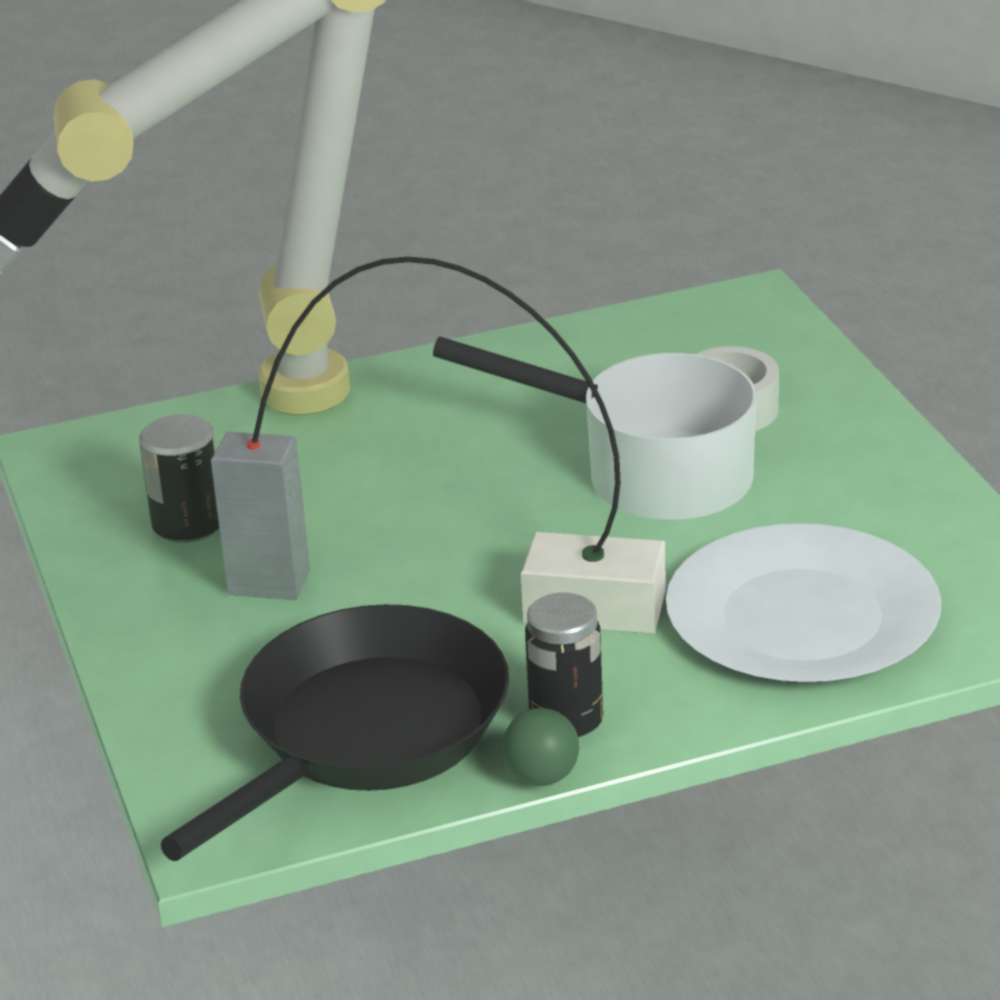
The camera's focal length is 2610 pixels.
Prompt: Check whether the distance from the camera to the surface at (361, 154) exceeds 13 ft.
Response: yes

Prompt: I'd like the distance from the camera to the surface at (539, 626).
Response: ~7.4 ft

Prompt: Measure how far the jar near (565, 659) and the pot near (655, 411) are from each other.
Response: ~1.7 ft

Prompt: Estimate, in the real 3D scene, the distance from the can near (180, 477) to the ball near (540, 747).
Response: ~1.8 ft

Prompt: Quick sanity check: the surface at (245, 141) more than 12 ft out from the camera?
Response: yes

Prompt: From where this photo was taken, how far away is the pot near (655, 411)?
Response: ~8.9 ft

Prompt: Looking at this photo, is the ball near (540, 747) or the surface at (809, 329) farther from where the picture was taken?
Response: the surface at (809, 329)

